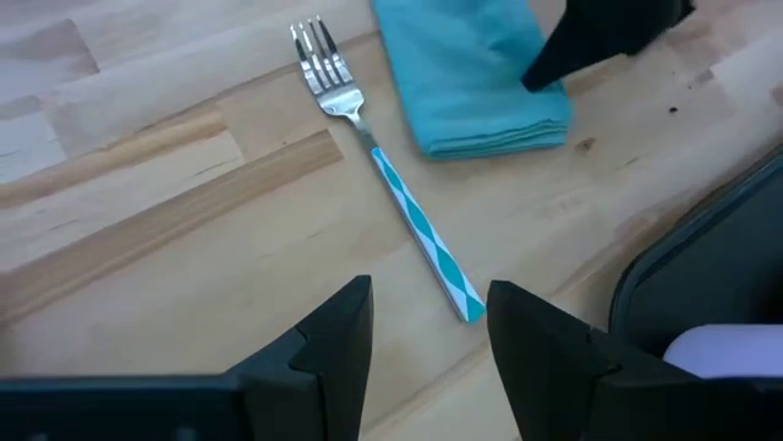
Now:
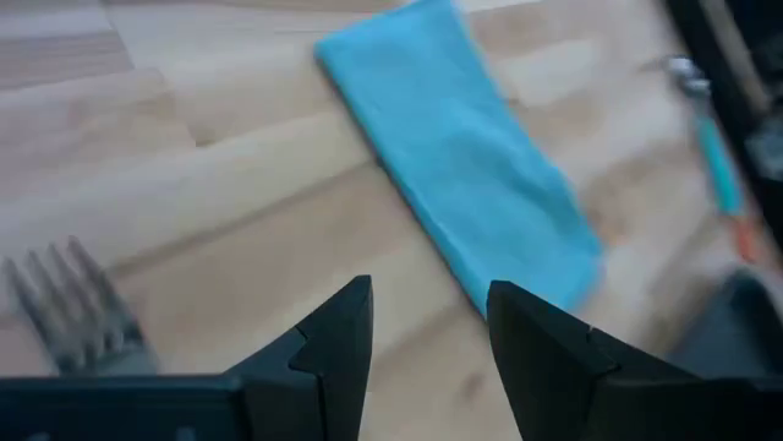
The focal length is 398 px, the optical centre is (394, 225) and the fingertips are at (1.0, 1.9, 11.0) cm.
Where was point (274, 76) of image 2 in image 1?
out of view
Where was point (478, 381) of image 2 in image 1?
[591, 143]
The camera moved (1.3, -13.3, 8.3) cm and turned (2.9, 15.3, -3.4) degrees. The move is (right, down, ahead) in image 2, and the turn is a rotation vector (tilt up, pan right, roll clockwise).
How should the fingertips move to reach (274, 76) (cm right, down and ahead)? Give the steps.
In image 1: out of view, so can't triangulate
Depth by eye ≈ 21.2 cm
Right of the camera = (x − centre x) × depth / focal length = (274 − 394) × 21.2 / 398 = -6.4 cm
Down from the camera = (y − centre y) × depth / focal length = (76 − 225) × 21.2 / 398 = -7.9 cm
From the fingertips = (right, down, depth) − fingertips = (-6.4, -7.9, 21.2) − (1.0, 1.9, 11.0) = (-7.4, -9.8, 10.2) cm
Between the fingers? no
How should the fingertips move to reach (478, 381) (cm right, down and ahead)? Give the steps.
In image 1: (591, 143)
Lens distortion: small
Without the rotation = (591, 143) rotated by (-2.9, -15.3, 3.4) degrees = (474, 178)
Disparity in y = 178 − 381 = -203 px
Pixels from centre = 178 − 225 = -47 px
Depth = (focal length × move down − pixels from centre × move ahead) / disparity = (398 × (-13.3) − (-47) × 8.3) / (-203) = (-5293.4 − (-390.1)) / (-203) = -4903.3 / (-203) = 24.2 cm
Right of the camera = (x − centre x) × depth / focal length = (478 − 394) × 24.2 / 398 = 5.1 cm
Down from the camera = (y − centre y) × depth / focal length = (381 − 225) × 24.2 / 398 = 9.5 cm
From the fingertips = (right, down, depth) − fingertips = (5.1, 9.5, 24.2) − (1.0, 1.9, 11.0) = (4.1, 7.6, 13.2) cm
Between the fingers? no
